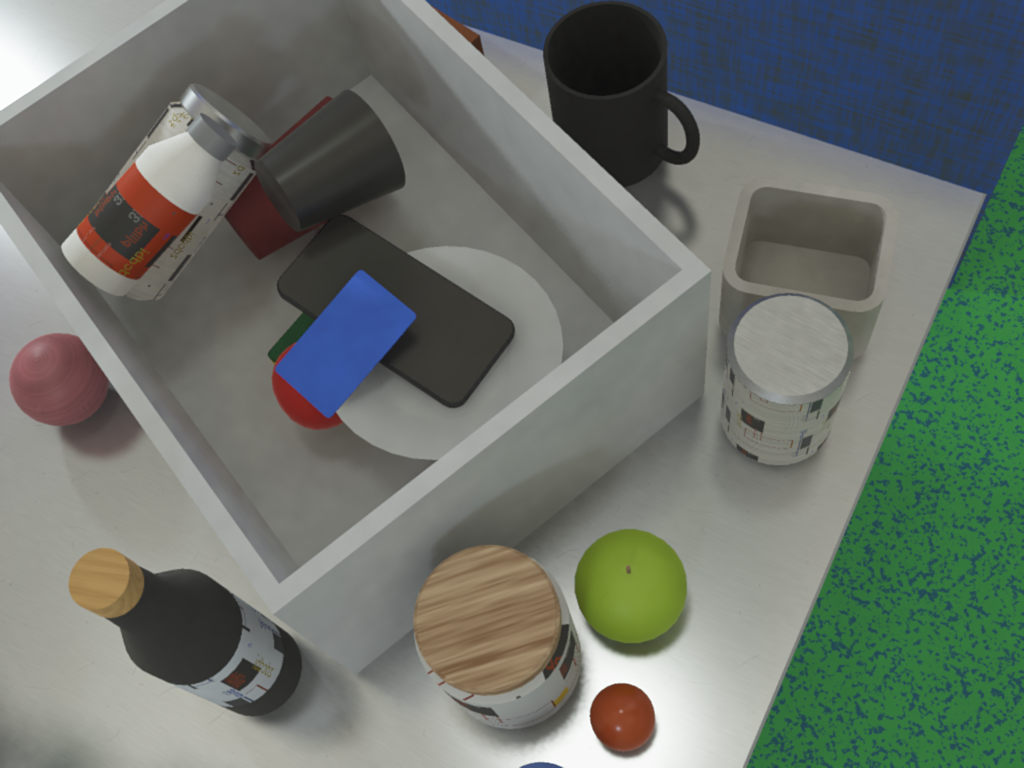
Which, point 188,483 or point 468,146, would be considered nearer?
point 188,483

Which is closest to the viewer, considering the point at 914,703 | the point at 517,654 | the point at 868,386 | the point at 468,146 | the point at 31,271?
the point at 517,654

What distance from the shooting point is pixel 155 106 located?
82.4cm

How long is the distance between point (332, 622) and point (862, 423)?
1.223 feet

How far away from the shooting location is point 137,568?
55.9 cm

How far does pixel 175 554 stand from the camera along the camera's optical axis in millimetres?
796

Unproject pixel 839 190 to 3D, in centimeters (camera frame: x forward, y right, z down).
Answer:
(76.5, 21.7, -12.8)

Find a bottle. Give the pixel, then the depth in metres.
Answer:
(191, 632), 0.604 metres

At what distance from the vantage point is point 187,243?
2.589 ft

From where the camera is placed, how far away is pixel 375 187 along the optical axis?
758 millimetres

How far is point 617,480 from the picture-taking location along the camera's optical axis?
30.63 inches

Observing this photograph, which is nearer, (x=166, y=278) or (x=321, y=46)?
(x=166, y=278)

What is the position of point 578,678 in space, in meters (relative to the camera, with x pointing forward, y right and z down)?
(0.727, 0.042, 0.186)

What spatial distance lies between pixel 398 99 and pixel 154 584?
0.486 meters

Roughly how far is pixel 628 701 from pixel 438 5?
1092 mm

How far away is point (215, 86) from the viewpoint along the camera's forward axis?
847 mm

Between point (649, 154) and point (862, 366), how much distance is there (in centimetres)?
21.8

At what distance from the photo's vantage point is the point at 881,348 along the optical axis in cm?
79.3
